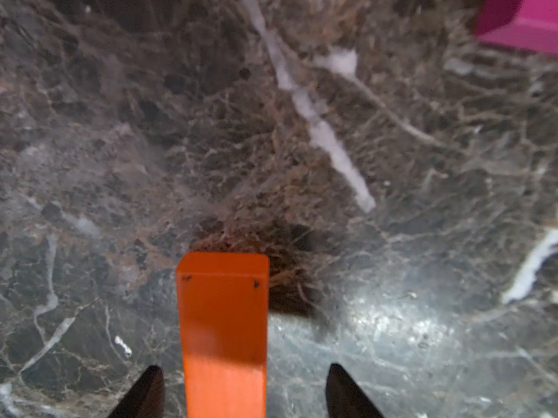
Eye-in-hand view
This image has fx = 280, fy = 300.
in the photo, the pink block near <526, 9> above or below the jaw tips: above
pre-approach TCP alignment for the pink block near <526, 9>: right by 2 inches / up by 4 inches
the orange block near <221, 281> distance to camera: 3 inches
